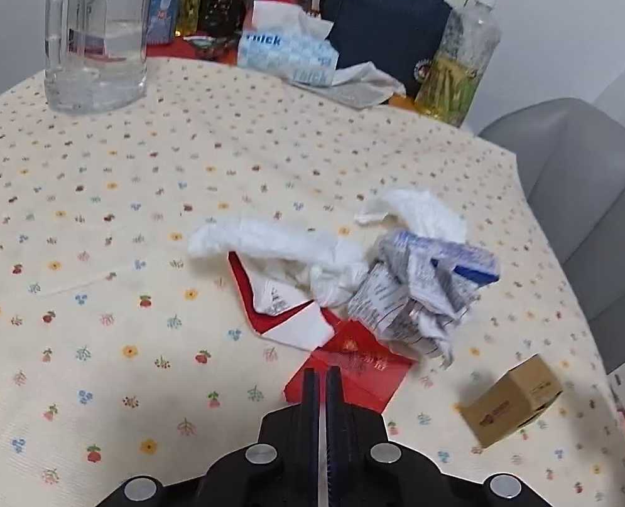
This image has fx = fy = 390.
The distance between the lens and pixel 614,191 is 48.7 centimetres.
A string stretched from pixel 617,106 to pixel 107,360 would measure 132.0 centimetres.
Between pixel 274,164 and pixel 233,195, the one that comes first in depth is pixel 233,195.
In camera coordinates, pixel 391,341 has a depth of 18.8 centimetres.
Seen from the camera, pixel 617,106 lies at a depth of 83.3 centimetres.
In camera coordinates, pixel 107,360 has a depth of 16.3 centimetres.
Pixel 39,176 has a depth from the camera of 24.7 centimetres.
Taking depth into account, pixel 39,176 and pixel 274,164 are 20.0 centimetres apart.
